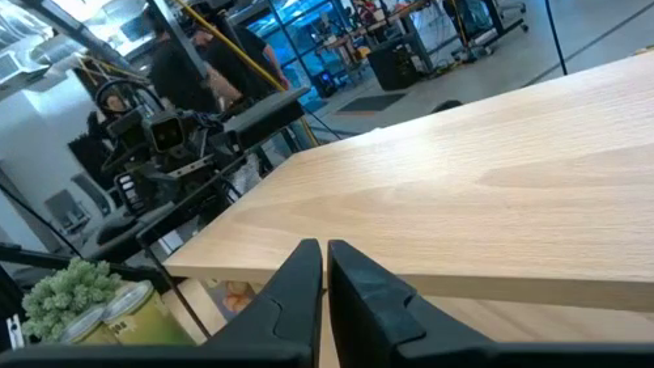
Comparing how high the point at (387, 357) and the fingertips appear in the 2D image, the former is lower.
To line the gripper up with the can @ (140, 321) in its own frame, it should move 18cm left and 26cm down.
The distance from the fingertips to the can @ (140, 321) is 44cm.
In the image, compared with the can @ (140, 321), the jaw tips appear higher.
